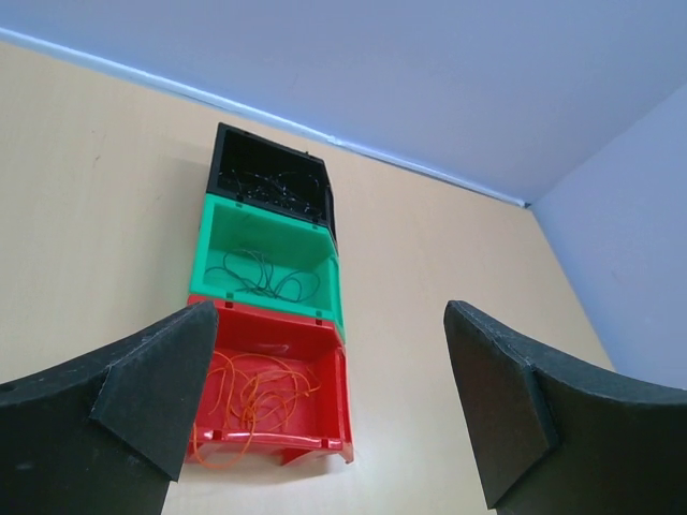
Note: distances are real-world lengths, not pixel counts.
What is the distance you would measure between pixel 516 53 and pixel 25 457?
0.78 metres

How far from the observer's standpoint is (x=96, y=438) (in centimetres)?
8.0

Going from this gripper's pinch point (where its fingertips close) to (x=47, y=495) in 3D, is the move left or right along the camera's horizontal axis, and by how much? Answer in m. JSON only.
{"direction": "left", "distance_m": 0.044}

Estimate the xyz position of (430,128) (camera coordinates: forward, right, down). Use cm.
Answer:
(78.3, 15.8, -25.3)

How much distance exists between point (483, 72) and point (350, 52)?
23.2 centimetres

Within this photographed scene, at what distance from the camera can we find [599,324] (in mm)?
852

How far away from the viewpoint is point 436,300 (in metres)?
0.62

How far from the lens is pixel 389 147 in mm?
808

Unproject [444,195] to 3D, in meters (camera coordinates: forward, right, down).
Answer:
(0.797, 0.186, -0.129)

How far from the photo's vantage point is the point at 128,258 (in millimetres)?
422

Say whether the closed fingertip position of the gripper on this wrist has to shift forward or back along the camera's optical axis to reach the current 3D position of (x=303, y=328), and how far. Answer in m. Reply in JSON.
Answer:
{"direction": "forward", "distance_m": 0.252}

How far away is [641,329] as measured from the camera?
0.79 metres

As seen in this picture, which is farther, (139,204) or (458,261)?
(458,261)

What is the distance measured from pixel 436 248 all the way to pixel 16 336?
552 millimetres

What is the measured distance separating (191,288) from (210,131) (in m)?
0.31

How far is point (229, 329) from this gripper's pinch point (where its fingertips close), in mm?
266

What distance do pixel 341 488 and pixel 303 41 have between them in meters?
0.58

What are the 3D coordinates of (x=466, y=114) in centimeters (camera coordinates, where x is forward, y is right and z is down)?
(76.8, 22.0, -27.4)

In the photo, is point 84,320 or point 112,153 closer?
point 84,320

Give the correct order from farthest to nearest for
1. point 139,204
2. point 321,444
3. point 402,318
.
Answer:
point 402,318 → point 139,204 → point 321,444

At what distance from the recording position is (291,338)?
1.354 feet

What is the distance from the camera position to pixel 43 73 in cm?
49.0

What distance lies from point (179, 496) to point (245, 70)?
0.56 m

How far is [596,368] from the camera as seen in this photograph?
8.8 centimetres

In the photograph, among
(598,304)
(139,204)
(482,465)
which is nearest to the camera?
(482,465)

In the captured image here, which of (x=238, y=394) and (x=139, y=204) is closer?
(x=238, y=394)

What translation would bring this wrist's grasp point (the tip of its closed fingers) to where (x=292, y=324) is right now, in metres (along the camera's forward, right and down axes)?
(0.242, -0.045, 0.041)
